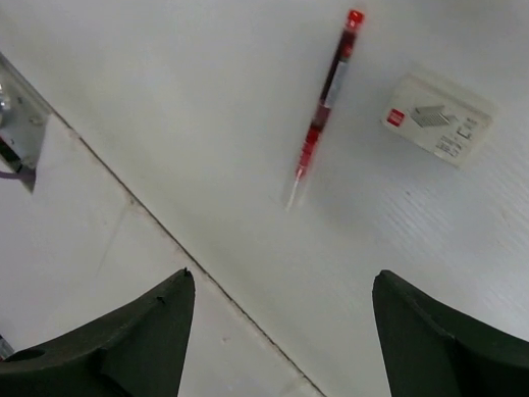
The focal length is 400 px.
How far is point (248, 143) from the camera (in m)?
0.31
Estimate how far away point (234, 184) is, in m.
0.33
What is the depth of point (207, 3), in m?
0.28
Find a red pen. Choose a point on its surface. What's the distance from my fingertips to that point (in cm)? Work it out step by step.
Where the fingertips would meet: pixel (283, 278), depth: about 14.9 cm
Red pen: pixel (355, 18), depth: about 23.6 cm
Forward = object depth - fingertip depth = 23.6 - 14.9 = 8.7 cm
Right of the fingertips: about 4.1 cm
Down from the fingertips: about -14.1 cm
Distance = sqrt(forward^2 + right^2 + down^2) = sqrt(8.7^2 + 4.1^2 + (-14.1)^2) = 17.1 cm
